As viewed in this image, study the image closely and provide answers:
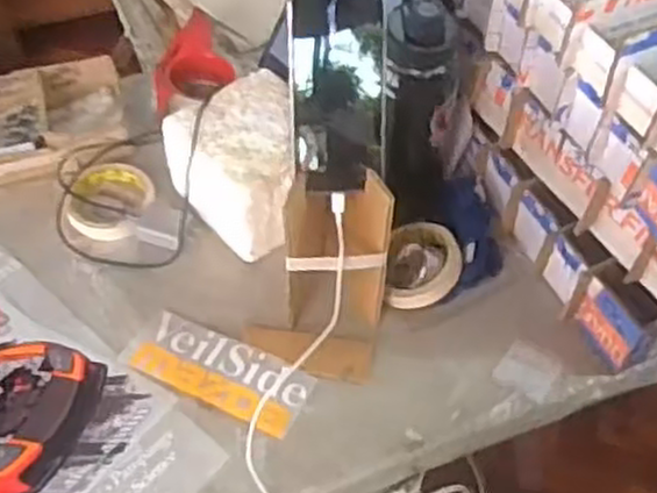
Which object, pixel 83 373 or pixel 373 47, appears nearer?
pixel 373 47

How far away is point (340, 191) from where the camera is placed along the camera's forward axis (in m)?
0.775

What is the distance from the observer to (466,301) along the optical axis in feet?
2.985

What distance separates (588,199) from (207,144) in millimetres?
390

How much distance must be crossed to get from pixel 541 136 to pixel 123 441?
506 mm

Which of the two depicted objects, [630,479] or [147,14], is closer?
[147,14]

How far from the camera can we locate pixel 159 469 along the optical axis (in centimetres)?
79.4

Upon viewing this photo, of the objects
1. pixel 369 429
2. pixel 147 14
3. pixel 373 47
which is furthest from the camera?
pixel 147 14

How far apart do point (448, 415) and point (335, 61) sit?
34.3 cm

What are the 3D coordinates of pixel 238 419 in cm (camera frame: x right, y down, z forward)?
(-8.4, 16.3, 82.8)

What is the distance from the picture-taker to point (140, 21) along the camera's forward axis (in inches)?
49.21

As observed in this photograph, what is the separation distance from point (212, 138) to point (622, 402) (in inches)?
42.78

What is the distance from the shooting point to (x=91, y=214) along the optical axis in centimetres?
97.8

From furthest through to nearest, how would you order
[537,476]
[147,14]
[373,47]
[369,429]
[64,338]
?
[537,476] → [147,14] → [64,338] → [369,429] → [373,47]

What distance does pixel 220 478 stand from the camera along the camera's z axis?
2.553ft

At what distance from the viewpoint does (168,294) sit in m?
0.915

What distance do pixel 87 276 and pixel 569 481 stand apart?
3.405 feet

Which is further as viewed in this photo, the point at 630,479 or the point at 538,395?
the point at 630,479

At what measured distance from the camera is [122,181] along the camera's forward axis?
100.8cm

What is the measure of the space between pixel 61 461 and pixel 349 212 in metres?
0.345

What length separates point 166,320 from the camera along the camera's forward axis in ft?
2.933

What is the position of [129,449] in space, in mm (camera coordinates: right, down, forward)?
(-181, 185, 806)

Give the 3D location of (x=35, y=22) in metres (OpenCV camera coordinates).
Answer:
(-0.754, -0.577, 2.312)
